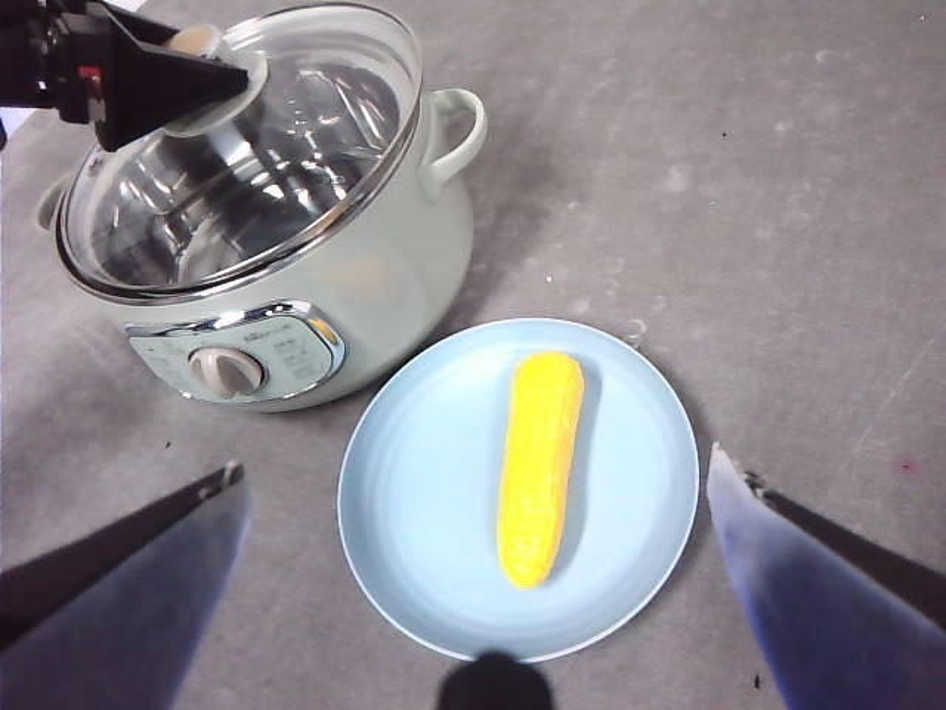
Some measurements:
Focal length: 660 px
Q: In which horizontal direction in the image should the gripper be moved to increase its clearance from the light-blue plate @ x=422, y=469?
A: Right.
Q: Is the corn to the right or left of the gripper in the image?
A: Right.
